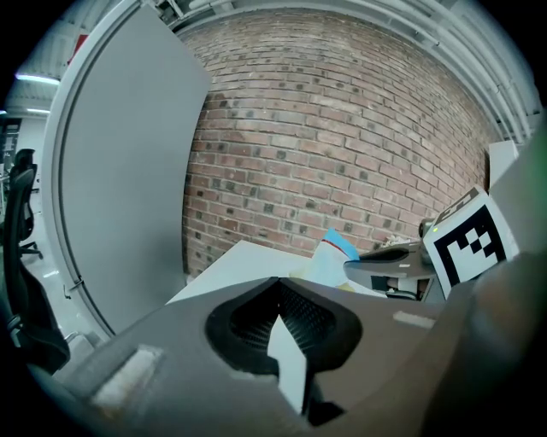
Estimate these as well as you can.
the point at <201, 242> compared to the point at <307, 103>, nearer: the point at <307, 103>
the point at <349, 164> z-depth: 18.5 inches
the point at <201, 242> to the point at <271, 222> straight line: 15.9 inches
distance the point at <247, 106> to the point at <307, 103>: 10.6 inches
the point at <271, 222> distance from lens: 22.0 inches
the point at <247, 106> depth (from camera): 18.8 inches
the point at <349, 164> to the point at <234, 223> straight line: 22.3 inches
